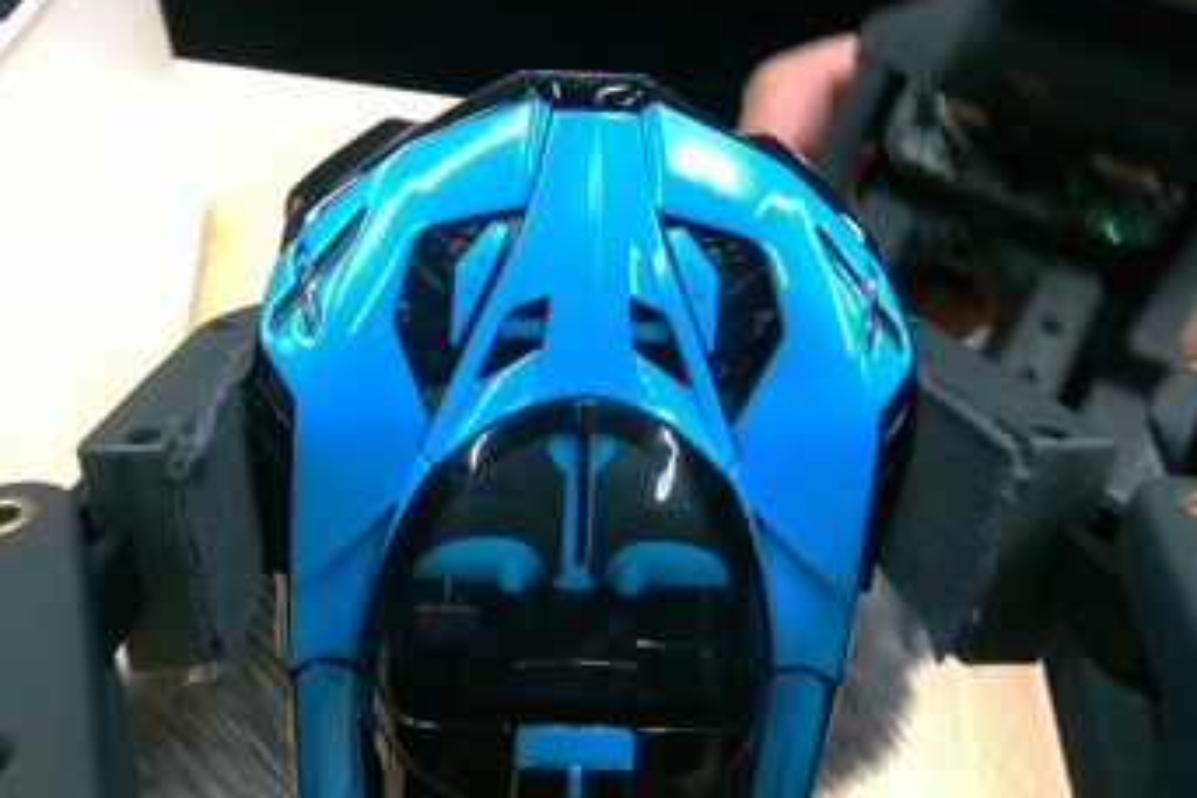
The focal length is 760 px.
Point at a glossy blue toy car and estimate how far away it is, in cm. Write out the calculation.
Position in the image: (586, 369)
Endpoints: (261, 436), (908, 432)
Apparent size = √((908 - 261)² + (436 - 432)²) = 647 px
Real size ≈ 6.7 cm
Distance = focal length × real size / apparent size = 760 × 6.7 / 647 = 7.9 cm
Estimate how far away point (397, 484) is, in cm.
7.6
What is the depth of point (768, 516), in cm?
7.7
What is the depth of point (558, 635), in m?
0.076
